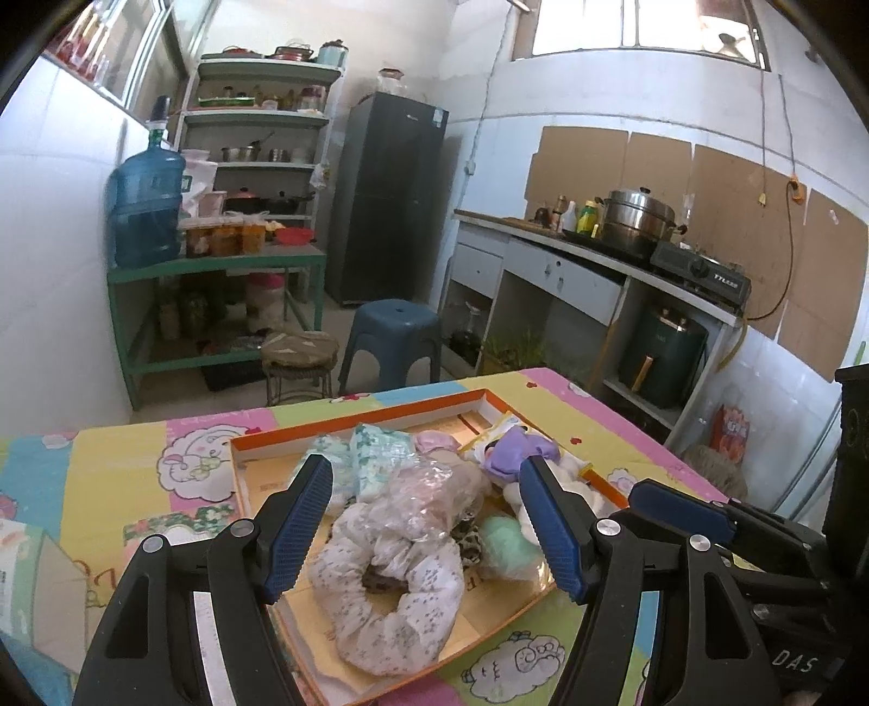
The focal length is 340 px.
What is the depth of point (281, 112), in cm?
149.1
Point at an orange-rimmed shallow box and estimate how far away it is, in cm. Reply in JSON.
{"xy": [264, 459], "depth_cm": 27.5}
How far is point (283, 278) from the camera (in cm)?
163.1
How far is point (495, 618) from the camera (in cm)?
18.5
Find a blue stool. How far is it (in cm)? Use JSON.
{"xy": [400, 332], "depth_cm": 107.2}
